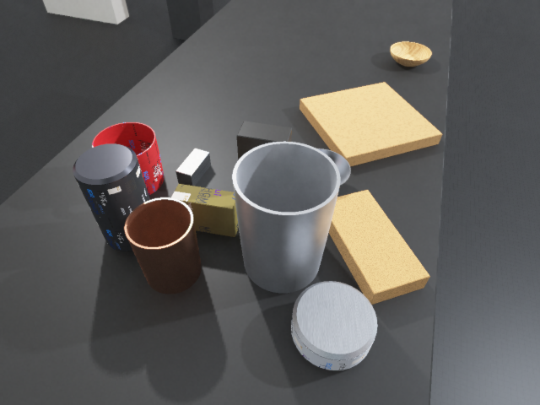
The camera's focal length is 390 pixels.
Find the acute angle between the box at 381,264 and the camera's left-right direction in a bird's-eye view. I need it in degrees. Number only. 71
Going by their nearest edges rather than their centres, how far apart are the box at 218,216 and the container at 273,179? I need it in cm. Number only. 1.9
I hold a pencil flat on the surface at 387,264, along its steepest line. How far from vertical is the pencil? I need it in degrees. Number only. 90
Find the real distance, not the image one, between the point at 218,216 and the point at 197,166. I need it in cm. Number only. 11.2
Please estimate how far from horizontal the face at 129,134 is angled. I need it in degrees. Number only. 89
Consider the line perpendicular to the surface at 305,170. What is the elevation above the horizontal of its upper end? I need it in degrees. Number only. 2
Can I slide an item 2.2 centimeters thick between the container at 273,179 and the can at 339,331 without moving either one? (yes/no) No.
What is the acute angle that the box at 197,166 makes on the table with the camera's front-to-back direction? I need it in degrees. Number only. 21
